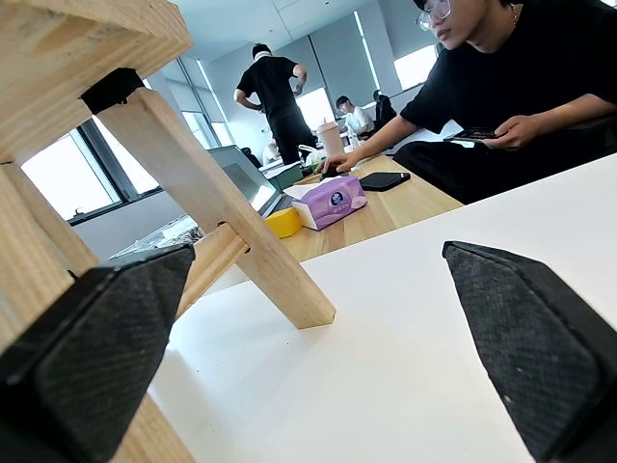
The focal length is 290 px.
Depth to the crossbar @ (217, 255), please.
About 19.2 cm.

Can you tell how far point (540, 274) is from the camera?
About 6.5 cm.

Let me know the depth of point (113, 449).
About 6.2 cm.

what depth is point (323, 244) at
About 50.7 cm.

